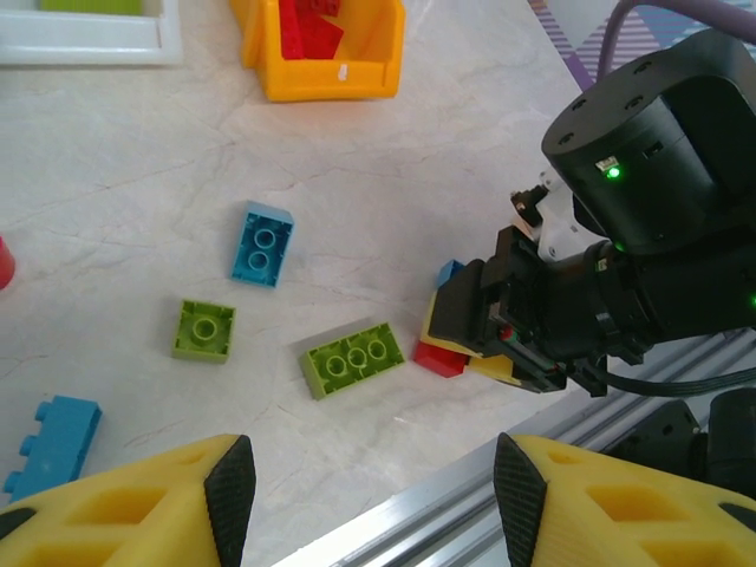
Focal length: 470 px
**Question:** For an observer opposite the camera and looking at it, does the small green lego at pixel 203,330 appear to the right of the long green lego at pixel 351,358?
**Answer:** yes

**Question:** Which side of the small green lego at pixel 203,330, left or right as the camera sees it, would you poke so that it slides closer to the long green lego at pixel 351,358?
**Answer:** left

